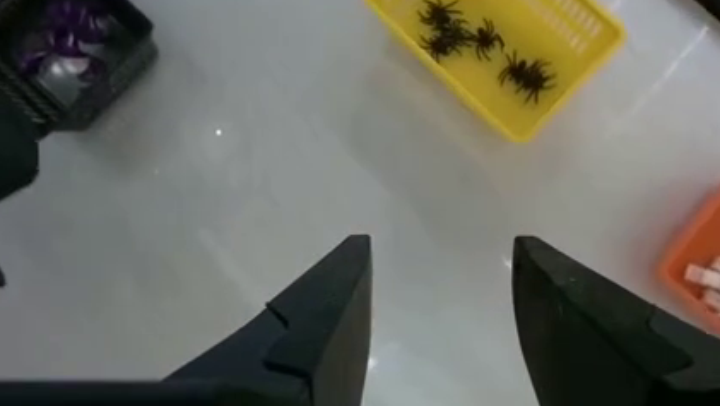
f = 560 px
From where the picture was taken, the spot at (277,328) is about 7.1 cm away.
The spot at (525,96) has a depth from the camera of 41.2 cm.
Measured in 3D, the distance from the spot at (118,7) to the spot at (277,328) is 43.2 cm.
